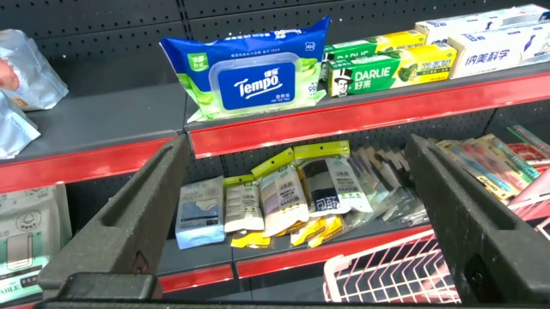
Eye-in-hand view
What's the depth of the spot at (272,110) in this frame?
[1] 15 cm [2] 38 cm [3] 24 cm [4] 61 cm

[2] 38 cm

Report the depth value at the spot at (252,233).
[1] 17 cm [2] 35 cm [3] 71 cm [4] 144 cm

[3] 71 cm

depth from camera for the spot at (394,208)
[1] 34 cm [2] 68 cm [3] 48 cm [4] 96 cm

[2] 68 cm

Depth reading at the spot at (306,124)?
[1] 39 cm [2] 8 cm [3] 18 cm

[1] 39 cm

What's the camera depth reading for the spot at (246,205)?
[1] 149 cm [2] 74 cm [3] 37 cm [4] 18 cm

[2] 74 cm

Does the spot at (449,96) fall at a range of less than 16 cm from the camera?
[1] No [2] Yes

[1] No

Please tell me the depth of the spot at (437,62) as seen from the camera.
[1] 70 cm [2] 40 cm

[2] 40 cm

